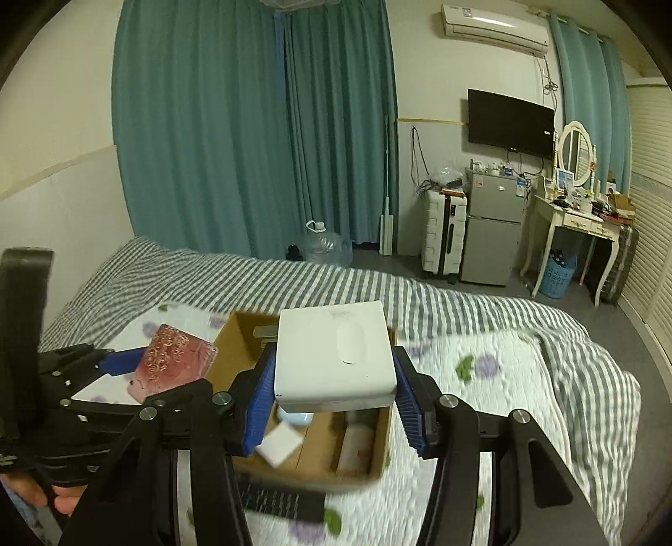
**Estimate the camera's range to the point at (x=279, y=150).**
1.88 m.

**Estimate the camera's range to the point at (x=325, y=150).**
2.02 m.

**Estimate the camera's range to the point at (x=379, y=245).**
2.27 m.

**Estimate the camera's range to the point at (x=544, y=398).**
0.24 m.

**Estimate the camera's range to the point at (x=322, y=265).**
0.60 m.

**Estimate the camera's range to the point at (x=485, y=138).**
1.45 m.

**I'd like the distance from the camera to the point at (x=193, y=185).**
1.18 m.

